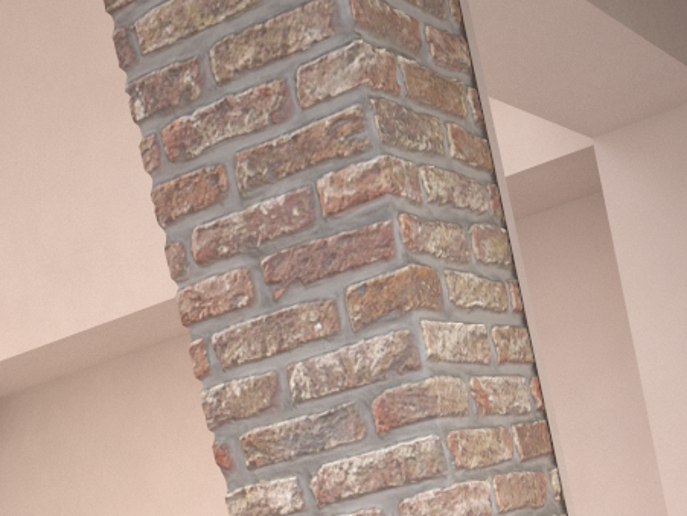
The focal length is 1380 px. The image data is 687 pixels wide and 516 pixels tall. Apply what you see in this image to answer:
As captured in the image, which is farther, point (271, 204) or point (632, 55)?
point (632, 55)

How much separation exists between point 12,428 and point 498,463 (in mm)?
4529

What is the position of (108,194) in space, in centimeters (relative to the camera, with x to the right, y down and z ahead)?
(-83, -21, 524)

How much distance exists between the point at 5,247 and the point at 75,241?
0.33 m

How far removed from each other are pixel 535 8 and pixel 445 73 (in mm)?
785

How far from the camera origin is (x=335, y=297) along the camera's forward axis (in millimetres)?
2112

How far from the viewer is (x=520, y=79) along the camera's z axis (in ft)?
11.7

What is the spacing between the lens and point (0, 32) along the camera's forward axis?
5495mm

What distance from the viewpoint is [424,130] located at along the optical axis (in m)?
2.24

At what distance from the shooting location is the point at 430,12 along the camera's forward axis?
2.40m

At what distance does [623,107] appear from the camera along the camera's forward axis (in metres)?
4.05

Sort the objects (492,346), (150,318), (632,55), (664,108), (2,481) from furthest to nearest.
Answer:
(2,481) > (150,318) > (664,108) > (632,55) > (492,346)

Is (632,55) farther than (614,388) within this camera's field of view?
No

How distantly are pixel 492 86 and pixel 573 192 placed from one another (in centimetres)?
149

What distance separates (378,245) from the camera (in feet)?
6.82

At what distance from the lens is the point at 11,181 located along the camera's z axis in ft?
17.9

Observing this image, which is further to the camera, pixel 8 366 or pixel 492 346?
pixel 8 366

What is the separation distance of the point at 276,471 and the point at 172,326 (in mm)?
3530

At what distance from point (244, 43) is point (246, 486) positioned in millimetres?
633

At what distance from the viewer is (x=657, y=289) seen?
4171 millimetres

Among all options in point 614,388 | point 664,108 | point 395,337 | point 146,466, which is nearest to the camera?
point 395,337

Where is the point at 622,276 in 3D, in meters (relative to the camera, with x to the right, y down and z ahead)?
(0.81, 0.05, 4.23)

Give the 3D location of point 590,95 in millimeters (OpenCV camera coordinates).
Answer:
(632, -394, 3847)
